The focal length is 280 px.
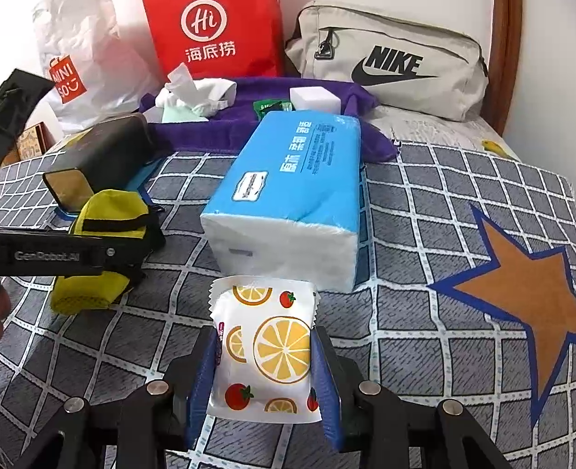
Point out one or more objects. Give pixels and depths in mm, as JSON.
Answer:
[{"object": "beige Nike bag", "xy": [387, 63], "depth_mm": 373}, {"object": "red paper bag", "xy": [211, 26], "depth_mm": 385}, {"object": "white wipes packet", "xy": [267, 345], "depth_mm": 111}, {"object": "blue tissue pack", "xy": [295, 188], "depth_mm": 158}, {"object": "white Miniso bag", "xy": [82, 54], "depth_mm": 329}]

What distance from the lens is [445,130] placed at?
0.36m

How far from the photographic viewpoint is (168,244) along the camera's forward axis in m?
0.21

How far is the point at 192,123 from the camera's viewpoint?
0.952 ft

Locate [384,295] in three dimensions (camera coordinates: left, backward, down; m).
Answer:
(-0.061, -0.166, 0.036)

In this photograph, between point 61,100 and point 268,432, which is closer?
point 268,432

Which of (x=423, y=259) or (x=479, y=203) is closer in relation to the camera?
(x=423, y=259)

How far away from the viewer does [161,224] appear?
0.23m

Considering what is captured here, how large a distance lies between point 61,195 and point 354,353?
0.32m

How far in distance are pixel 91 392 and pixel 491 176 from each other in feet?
1.37

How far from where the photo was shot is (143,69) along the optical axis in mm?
443

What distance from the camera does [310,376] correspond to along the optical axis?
106mm

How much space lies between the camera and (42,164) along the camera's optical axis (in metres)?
0.34

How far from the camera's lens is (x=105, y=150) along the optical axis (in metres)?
0.24

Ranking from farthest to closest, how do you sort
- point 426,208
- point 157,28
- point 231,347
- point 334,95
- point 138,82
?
1. point 138,82
2. point 157,28
3. point 334,95
4. point 426,208
5. point 231,347

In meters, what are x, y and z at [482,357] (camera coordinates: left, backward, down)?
(-0.116, -0.126, 0.067)

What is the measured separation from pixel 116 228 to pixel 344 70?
39.9 centimetres

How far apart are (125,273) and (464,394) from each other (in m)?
0.22
